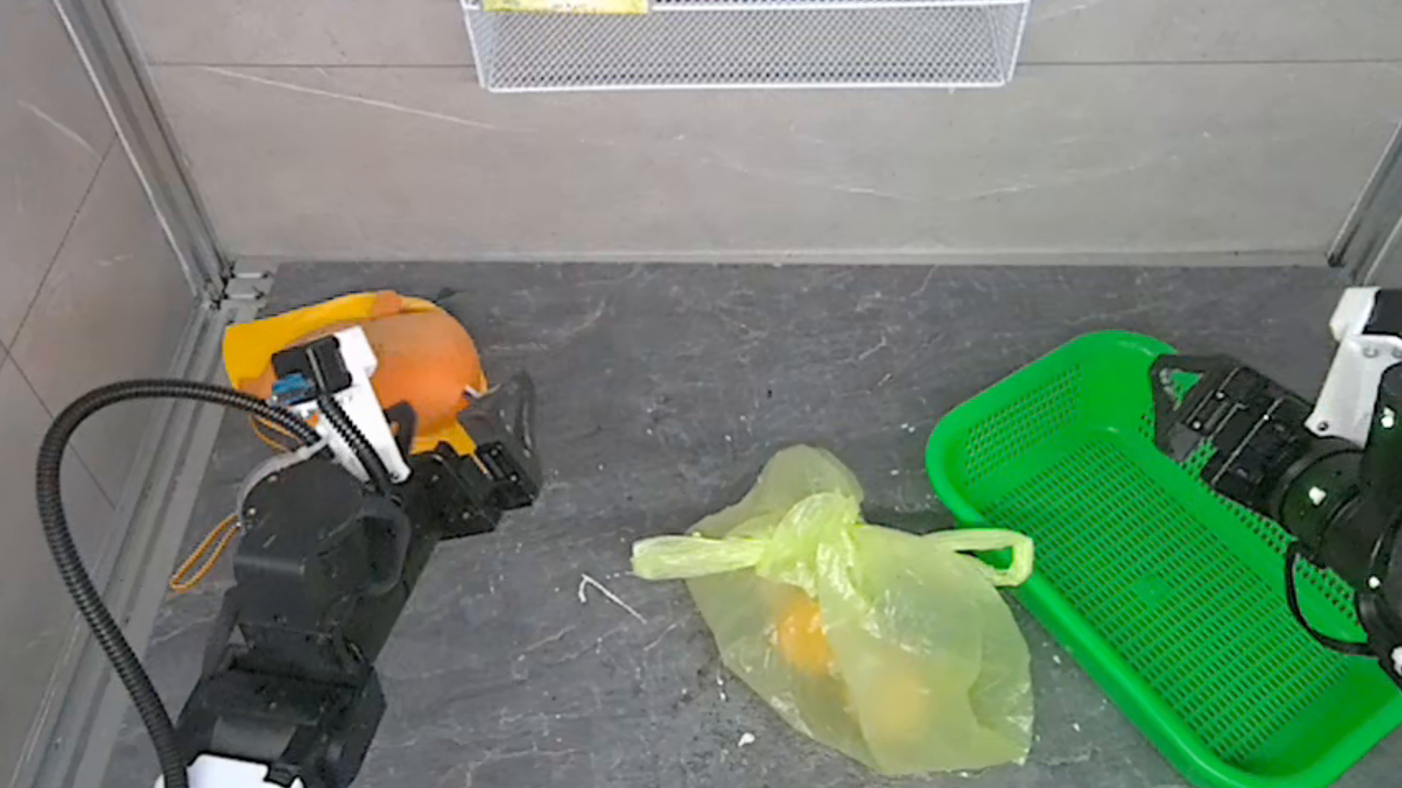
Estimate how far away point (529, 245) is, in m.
1.268
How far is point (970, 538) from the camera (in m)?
0.841
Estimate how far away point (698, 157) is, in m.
1.172
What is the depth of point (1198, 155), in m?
1.167
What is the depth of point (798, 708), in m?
0.899
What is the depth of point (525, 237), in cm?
125.2
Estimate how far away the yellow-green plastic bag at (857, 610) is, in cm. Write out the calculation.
Physical span: about 28.5 cm
Edge pixels: (681, 534), (1033, 687)
Span in the image = sqrt((1033 - 681)^2 + (687 - 534)^2) = 384 px
Focal length: about 1200 px
Depth = focal length * physical span / span in the image = 1200 * 28.5 / 384 = 89.1 cm
